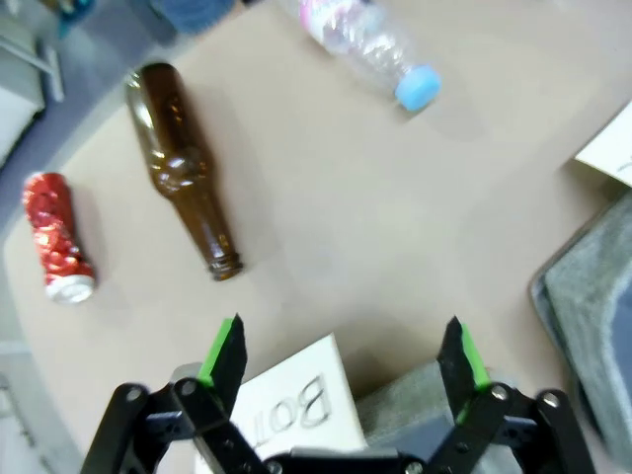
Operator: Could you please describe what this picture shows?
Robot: A black gripper with green inner pads is held over a pale table with a crushed red can, a brown glass bottle, a clear plastic bottle, grey fabric-like containers and white paper labels.
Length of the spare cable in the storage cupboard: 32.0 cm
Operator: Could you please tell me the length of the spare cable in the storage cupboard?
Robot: 32.0 cm
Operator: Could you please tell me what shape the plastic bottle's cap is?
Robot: It is round, like a short cylinder.
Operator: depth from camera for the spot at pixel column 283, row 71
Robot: 0.273 m
